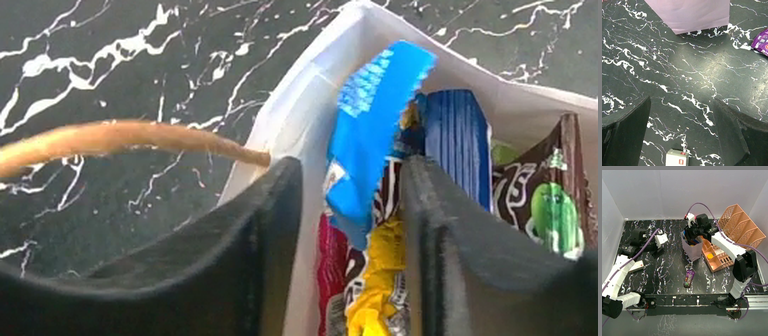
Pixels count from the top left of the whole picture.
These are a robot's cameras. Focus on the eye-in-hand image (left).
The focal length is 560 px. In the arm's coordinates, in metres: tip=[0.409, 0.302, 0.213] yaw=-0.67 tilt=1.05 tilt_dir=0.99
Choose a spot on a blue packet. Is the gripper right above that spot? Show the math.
Blue packet: pixel (380, 91)
Going straight down, the gripper lands at: (353, 165)
Error right in the image ≈ 0.010 m
Error up in the image ≈ 0.017 m
Image right, in the arm's axes = (cos(yaw), sin(yaw)) = (cos(-0.67), sin(-0.67)) = (0.784, -0.621)
Image up, in the arm's axes = (-sin(yaw), cos(yaw)) = (0.621, 0.784)
Move = error right * image right + error up * image up = 0.010 * (0.784, -0.621) + 0.017 * (0.621, 0.784) = (0.018, 0.007) m
New position = tip + move = (0.409, 0.302) + (0.018, 0.007) = (0.427, 0.309) m
Length of the move = sqrt(0.018^2 + 0.007^2) = 0.019 m
Lined up (within 0.02 m)? 0.019 < 0.02, so yes
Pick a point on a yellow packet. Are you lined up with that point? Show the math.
Yellow packet: pixel (383, 325)
Going straight down, the gripper lands at: (353, 165)
Error right in the image ≈ 0.000 m
Error up in the image ≈ -0.055 m
Image right, in the arm's axes = (cos(yaw), sin(yaw)) = (cos(-0.67), sin(-0.67)) = (0.784, -0.621)
Image up, in the arm's axes = (-sin(yaw), cos(yaw)) = (0.621, 0.784)
Move = error right * image right + error up * image up = 0.000 * (0.784, -0.621) + (-0.055) * (0.621, 0.784) = (-0.034, -0.043) m
New position = tip + move = (0.409, 0.302) + (-0.034, -0.043) = (0.375, 0.259) m
Length of the move = sqrt((-0.034)^2 + (-0.043)^2) = 0.055 m
Lined up (within 0.02 m)? 0.055 >= 0.02, so no
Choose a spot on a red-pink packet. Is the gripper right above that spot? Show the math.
Red-pink packet: pixel (330, 289)
Going straight down, the gripper lands at: (353, 165)
Error right in the image ≈ -0.026 m
Error up in the image ≈ -0.048 m
Image right, in the arm's axes = (cos(yaw), sin(yaw)) = (cos(-0.67), sin(-0.67)) = (0.784, -0.621)
Image up, in the arm's axes = (-sin(yaw), cos(yaw)) = (0.621, 0.784)
Move = error right * image right + error up * image up = -0.026 * (0.784, -0.621) + (-0.048) * (0.621, 0.784) = (-0.050, -0.021) m
New position = tip + move = (0.409, 0.302) + (-0.050, -0.021) = (0.359, 0.281) m
Length of the move = sqrt((-0.050)^2 + (-0.021)^2) = 0.054 m
Lined up (within 0.02 m)? 0.054 >= 0.02, so no
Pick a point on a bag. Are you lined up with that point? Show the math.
Bag: pixel (524, 95)
Going straight down, the gripper lands at: (353, 165)
Error right in the image ≈ 0.047 m
Error up in the image ≈ 0.019 m
Image right, in the arm's axes = (cos(yaw), sin(yaw)) = (cos(-0.67), sin(-0.67)) = (0.784, -0.621)
Image up, in the arm's axes = (-sin(yaw), cos(yaw)) = (0.621, 0.784)
Move = error right * image right + error up * image up = 0.047 * (0.784, -0.621) + 0.019 * (0.621, 0.784) = (0.049, -0.014) m
New position = tip + move = (0.409, 0.302) + (0.049, -0.014) = (0.458, 0.288) m
Length of the move = sqrt(0.049^2 + (-0.014)^2) = 0.051 m
Lined up (within 0.02 m)? 0.051 >= 0.02, so no
